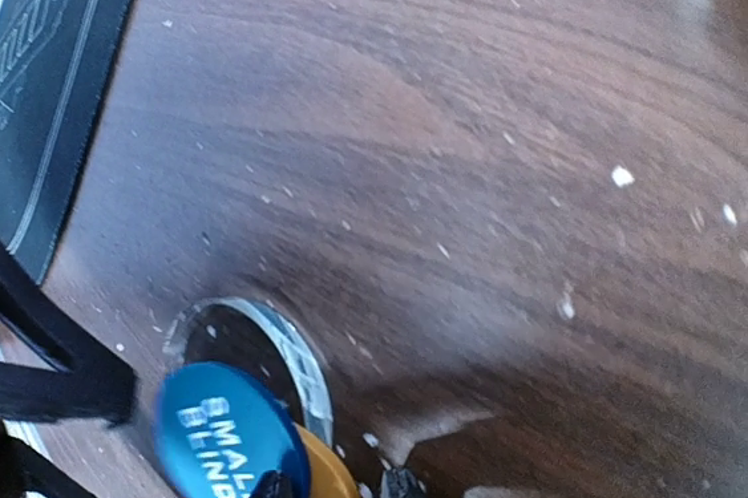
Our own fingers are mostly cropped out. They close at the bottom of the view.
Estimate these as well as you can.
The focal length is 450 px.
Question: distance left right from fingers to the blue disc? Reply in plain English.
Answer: The lateral shift required before the jaws line up with the blue disc is 2.7 centimetres left.

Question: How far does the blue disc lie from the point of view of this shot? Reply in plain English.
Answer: Measured from the camera, the blue disc is 9.9 centimetres away.

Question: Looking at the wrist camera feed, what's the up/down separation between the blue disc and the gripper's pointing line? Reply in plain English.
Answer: In tool coordinates, the vertical delta from the gripper's pointing axis to the blue disc is 0.7 centimetres up.

